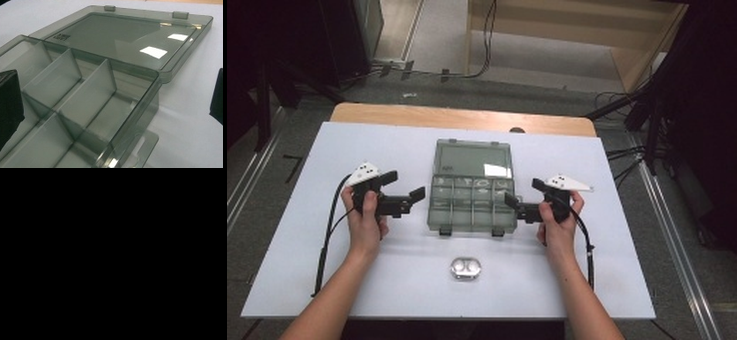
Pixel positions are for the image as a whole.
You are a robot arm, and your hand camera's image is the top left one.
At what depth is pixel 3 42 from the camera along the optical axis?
334 millimetres

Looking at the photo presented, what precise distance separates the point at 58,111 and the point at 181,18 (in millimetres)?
209

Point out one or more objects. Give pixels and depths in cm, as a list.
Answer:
- box [93,74]: 15.6 cm

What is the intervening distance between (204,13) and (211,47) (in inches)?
3.04

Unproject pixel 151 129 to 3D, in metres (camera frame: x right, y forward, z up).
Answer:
(0.033, 0.159, -0.037)

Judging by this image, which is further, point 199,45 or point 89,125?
point 199,45

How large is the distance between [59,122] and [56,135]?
11 mm

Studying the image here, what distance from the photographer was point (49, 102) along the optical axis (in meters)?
0.19

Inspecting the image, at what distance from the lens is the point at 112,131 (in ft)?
0.54

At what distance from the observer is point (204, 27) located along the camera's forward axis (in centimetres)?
22.8

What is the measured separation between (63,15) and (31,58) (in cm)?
18.2

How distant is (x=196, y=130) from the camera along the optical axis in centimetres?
15.1

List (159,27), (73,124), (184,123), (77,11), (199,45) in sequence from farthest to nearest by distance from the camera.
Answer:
1. (77,11)
2. (159,27)
3. (199,45)
4. (184,123)
5. (73,124)

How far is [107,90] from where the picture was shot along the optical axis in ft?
0.60

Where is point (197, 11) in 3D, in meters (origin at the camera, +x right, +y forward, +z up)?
(0.119, 0.269, 0.100)

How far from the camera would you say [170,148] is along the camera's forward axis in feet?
0.48

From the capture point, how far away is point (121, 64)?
15.7cm

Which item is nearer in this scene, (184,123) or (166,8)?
(184,123)
